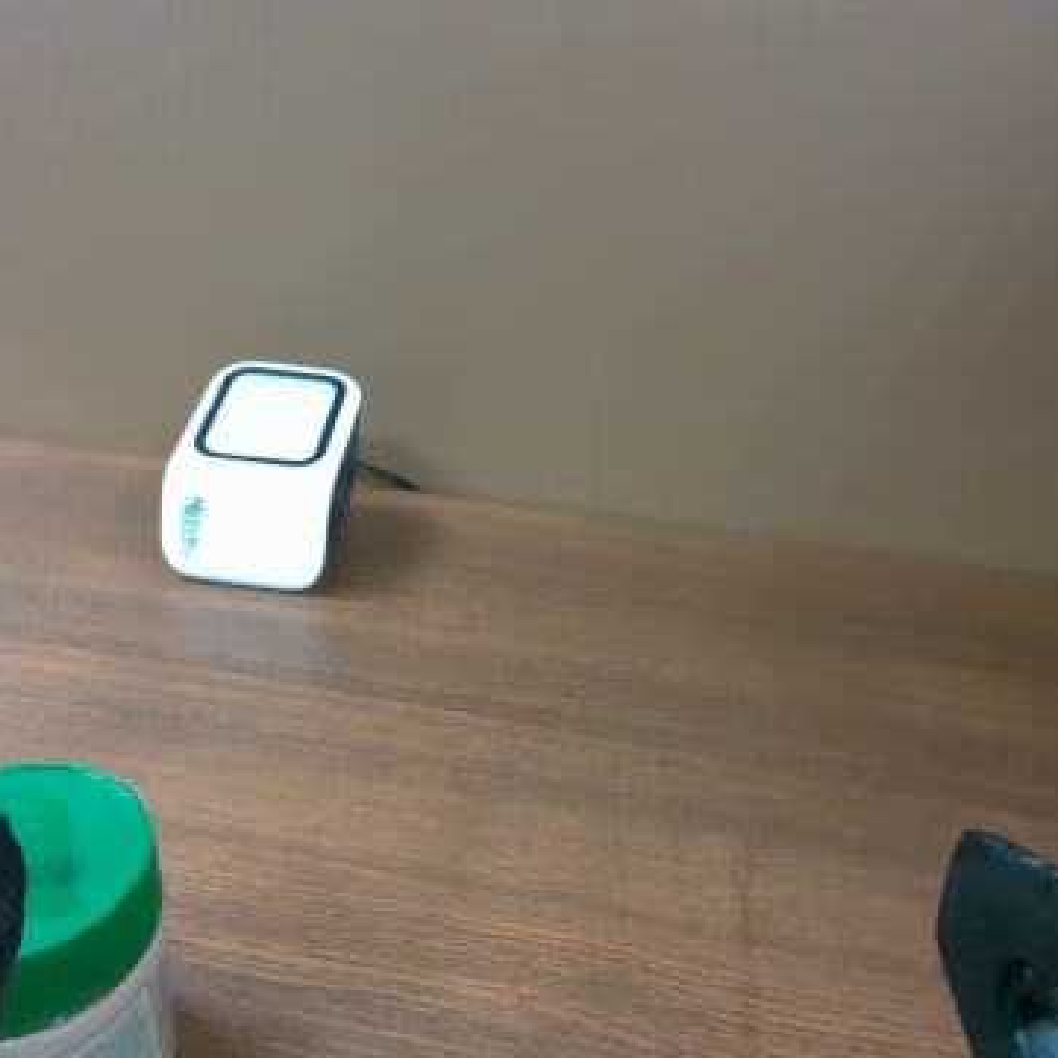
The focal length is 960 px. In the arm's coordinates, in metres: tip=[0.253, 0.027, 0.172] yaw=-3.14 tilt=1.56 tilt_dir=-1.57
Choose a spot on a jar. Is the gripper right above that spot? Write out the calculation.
Jar: pixel (89, 997)
Where the gripper would land: below the picture
Error right in the picture ≈ -0.074 m
Error up in the picture ≈ 0.069 m
Picture right, in the arm's axes = (cos(yaw), sin(yaw)) = (cos(-3.14), sin(-3.14)) = (-1.000, -0.002)
Picture up, in the arm's axes = (-sin(yaw), cos(yaw)) = (0.002, -1.000)
Move = error right * picture right + error up * picture up = -0.074 * (-1.000, -0.002) + 0.069 * (0.002, -1.000) = (0.074, -0.069) m
New position = tip + move = (0.253, 0.027) + (0.074, -0.069) = (0.327, -0.042) m
Distance to move = sqrt(0.074^2 + (-0.069)^2) = 0.101 m
Lined up (within 0.02 m)? 0.101 >= 0.02, so no
